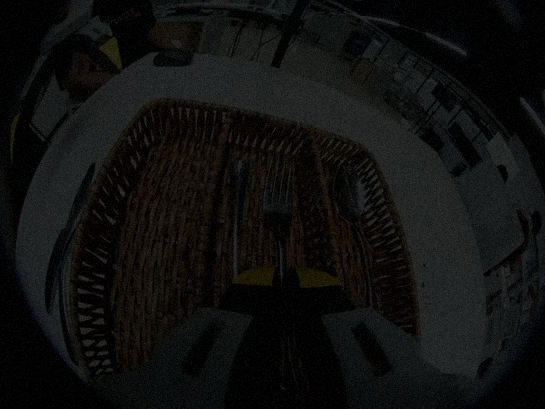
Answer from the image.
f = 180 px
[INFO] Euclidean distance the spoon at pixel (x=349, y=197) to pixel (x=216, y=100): 230 mm
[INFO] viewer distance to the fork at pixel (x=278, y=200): 154 mm
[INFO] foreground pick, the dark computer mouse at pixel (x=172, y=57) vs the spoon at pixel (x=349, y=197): the spoon
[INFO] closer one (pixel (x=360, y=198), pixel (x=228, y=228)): pixel (x=228, y=228)
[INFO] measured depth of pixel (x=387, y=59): 3314 mm
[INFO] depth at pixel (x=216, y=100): 237 mm
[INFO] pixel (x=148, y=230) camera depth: 111 mm
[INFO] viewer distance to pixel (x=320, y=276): 91 mm
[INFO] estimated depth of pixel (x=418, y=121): 3348 mm
